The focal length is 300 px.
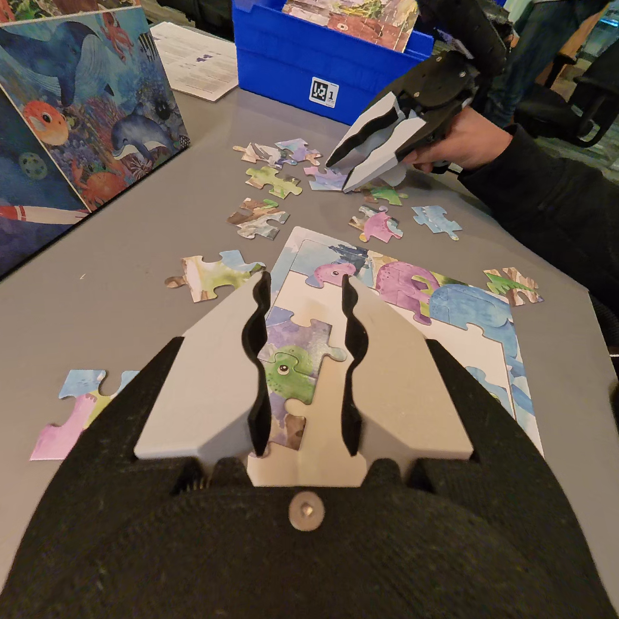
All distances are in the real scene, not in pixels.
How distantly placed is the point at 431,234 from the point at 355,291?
0.252 m

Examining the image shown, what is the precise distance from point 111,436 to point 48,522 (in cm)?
1.7

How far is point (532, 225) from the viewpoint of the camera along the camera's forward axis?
1.137 ft

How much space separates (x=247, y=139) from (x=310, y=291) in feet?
0.824

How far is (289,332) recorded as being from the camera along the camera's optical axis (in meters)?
0.217

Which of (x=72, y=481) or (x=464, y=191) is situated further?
(x=464, y=191)

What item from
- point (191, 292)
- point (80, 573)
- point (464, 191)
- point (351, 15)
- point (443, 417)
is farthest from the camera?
point (351, 15)

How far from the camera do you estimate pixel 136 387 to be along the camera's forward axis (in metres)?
0.078

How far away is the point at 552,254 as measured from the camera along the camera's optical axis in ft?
1.136

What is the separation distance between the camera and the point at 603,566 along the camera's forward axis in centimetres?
16.7

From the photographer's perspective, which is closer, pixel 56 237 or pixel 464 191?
pixel 56 237

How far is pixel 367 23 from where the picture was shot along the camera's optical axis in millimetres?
502

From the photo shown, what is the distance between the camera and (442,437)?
0.066 metres

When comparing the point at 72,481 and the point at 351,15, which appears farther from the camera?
the point at 351,15

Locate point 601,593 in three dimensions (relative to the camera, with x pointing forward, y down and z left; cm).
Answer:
(4.5, 4.2, -4.4)

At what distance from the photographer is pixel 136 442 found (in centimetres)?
6.5

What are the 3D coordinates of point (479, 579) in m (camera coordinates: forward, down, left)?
(0.043, 0.039, -0.024)

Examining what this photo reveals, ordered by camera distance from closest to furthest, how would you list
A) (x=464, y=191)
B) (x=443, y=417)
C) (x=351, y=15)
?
(x=443, y=417), (x=464, y=191), (x=351, y=15)

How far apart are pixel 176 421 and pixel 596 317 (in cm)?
39.5

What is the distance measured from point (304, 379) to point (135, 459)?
0.457 ft

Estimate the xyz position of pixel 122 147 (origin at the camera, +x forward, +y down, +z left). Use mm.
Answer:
(261, -141, 163)

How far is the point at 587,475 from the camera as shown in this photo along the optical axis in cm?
19.7

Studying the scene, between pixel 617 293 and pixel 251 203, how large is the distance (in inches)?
16.08
